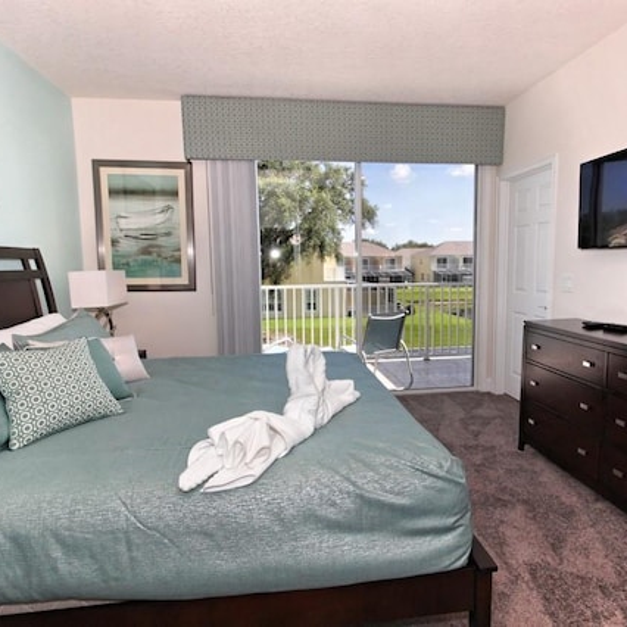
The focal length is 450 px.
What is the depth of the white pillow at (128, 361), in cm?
246.3
